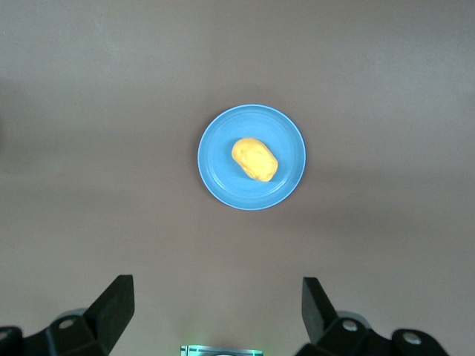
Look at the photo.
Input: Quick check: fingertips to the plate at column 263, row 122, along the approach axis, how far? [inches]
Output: ~14.9 inches
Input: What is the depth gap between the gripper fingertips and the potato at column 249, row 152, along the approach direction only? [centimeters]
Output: ~34.4 centimeters
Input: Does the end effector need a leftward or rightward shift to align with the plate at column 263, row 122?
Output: right
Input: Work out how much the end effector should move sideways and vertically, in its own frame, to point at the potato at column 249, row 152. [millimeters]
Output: 32 millimeters right, 67 millimeters up
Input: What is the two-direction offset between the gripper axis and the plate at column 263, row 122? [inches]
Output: 2.3 inches right, 4.7 inches up
